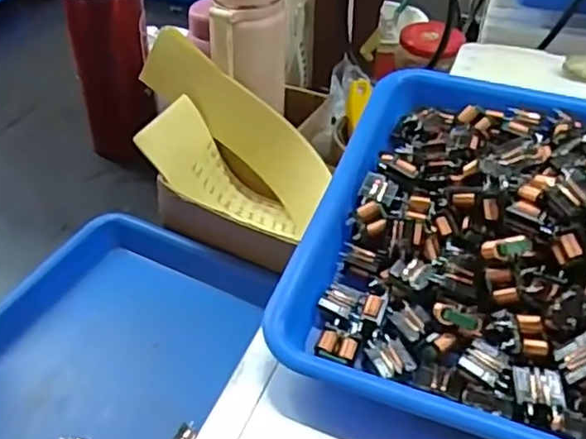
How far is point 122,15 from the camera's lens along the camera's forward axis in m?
0.616

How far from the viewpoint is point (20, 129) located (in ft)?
2.418

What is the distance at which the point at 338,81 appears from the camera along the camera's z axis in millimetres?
663

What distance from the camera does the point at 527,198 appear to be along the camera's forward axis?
35.0 centimetres

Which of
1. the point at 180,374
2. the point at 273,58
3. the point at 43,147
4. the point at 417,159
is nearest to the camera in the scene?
the point at 417,159

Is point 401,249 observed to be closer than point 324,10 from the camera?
Yes

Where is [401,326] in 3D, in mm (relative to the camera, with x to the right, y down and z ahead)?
(54, 55, 342)

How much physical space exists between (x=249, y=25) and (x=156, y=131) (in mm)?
123

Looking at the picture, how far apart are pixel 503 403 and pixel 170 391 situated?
27.7 centimetres

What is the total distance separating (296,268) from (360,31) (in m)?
0.369

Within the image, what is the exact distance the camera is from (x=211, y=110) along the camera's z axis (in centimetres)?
60.1

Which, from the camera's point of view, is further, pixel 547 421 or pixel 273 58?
pixel 273 58

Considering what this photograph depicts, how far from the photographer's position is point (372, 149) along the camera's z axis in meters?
0.417

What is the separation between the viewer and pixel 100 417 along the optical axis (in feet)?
1.518

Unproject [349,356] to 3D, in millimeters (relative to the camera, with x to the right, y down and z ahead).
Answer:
(27, 69, 334)

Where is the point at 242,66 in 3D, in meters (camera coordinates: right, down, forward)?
(-0.047, -0.139, 0.575)

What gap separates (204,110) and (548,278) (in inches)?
14.08

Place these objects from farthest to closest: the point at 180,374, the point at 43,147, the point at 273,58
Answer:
the point at 43,147 > the point at 273,58 > the point at 180,374

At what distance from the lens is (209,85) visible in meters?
0.590

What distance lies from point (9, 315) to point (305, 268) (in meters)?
0.281

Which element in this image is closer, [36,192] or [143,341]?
[143,341]

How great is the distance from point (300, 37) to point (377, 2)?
0.287 ft

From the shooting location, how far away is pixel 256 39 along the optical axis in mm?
562
